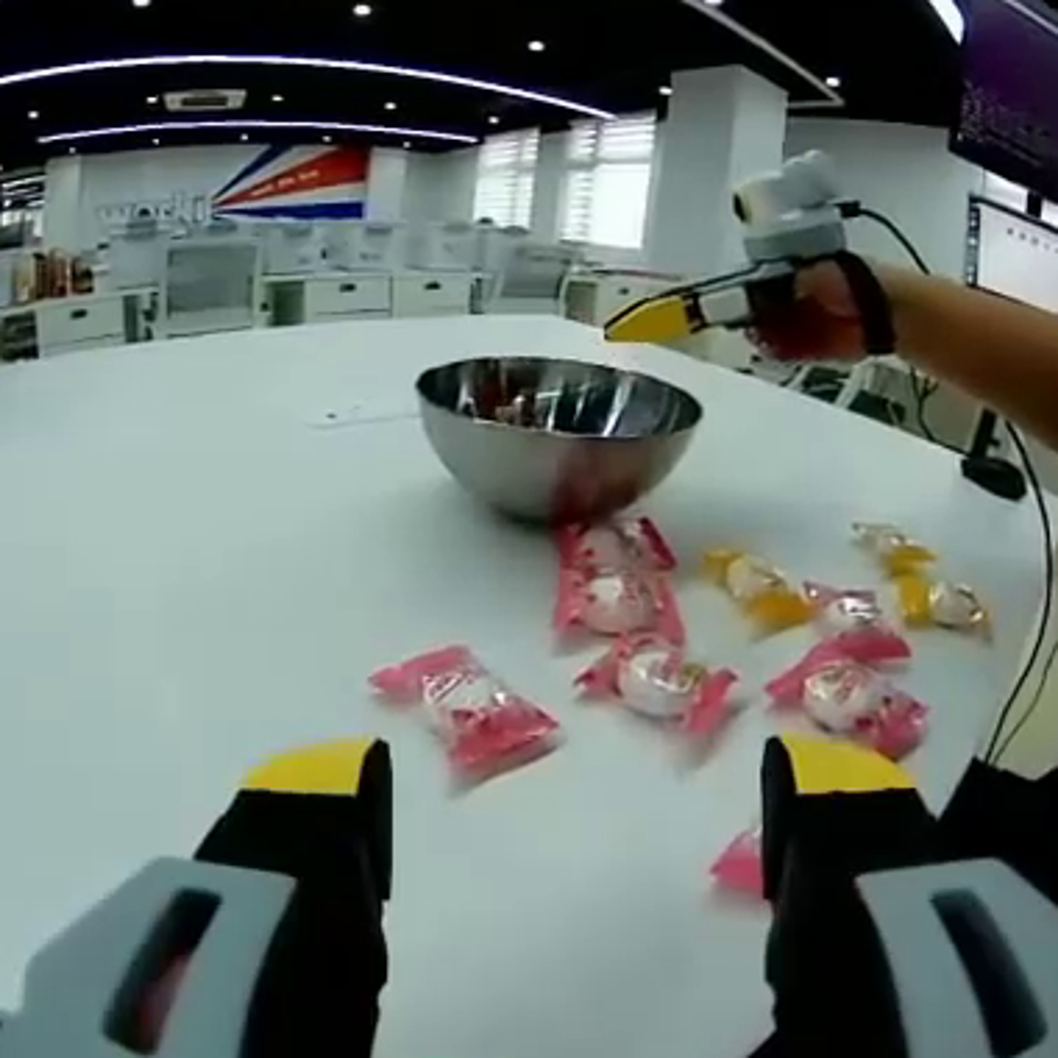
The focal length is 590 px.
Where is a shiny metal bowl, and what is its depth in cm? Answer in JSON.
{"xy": [555, 441], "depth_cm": 32.0}
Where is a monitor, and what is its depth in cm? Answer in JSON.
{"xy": [1025, 260], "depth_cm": 77.1}
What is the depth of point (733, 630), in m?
0.315
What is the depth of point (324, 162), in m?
6.536
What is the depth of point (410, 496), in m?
0.426
